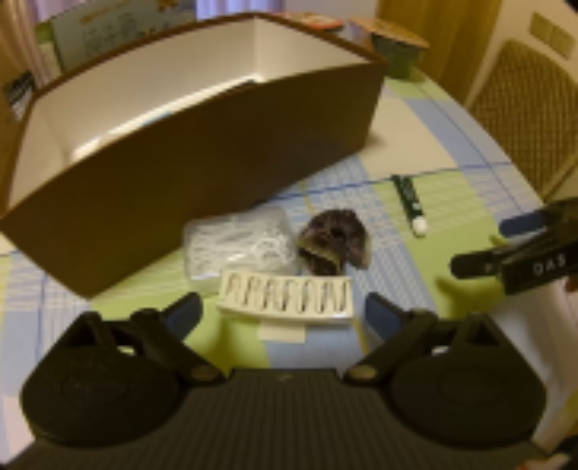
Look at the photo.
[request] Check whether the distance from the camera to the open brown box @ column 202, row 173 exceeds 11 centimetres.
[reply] yes
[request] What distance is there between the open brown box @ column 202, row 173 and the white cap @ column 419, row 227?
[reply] around 19.7 centimetres
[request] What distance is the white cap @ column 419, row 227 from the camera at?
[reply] around 23.3 centimetres
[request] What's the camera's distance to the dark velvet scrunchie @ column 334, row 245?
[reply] around 18.7 centimetres
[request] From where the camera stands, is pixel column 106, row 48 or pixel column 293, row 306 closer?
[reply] pixel column 293, row 306
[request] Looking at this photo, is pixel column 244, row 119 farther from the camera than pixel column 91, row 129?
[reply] no
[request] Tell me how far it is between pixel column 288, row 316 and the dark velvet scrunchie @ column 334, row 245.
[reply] around 6.1 centimetres
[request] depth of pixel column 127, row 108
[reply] around 30.8 centimetres
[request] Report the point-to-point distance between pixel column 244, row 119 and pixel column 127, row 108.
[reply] around 26.1 centimetres
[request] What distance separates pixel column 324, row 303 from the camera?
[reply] around 15.8 centimetres
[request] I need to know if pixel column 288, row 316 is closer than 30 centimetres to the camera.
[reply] yes
